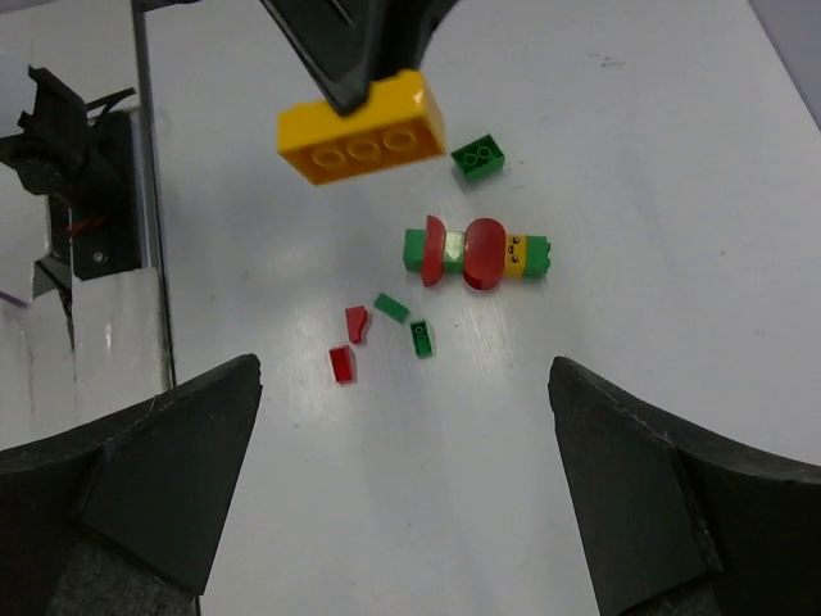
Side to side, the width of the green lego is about 1.9 inches.
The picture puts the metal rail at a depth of 21.7 inches.
